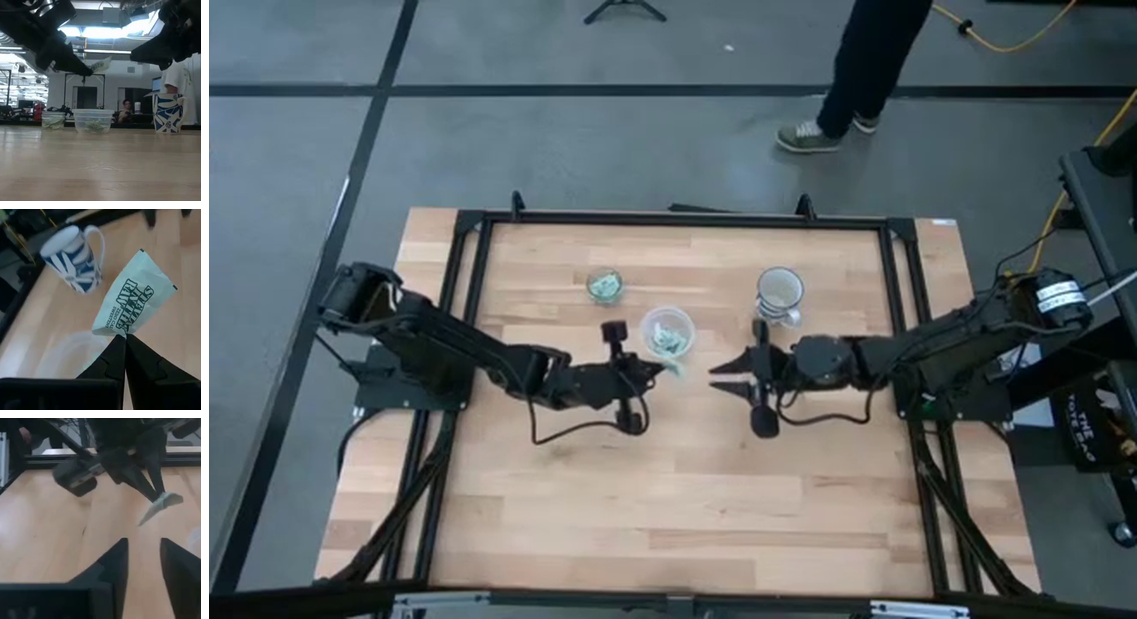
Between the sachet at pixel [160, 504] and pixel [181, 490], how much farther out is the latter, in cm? 25.5
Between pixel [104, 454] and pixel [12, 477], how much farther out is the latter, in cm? 35.5
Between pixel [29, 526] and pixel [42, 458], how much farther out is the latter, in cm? 23.9
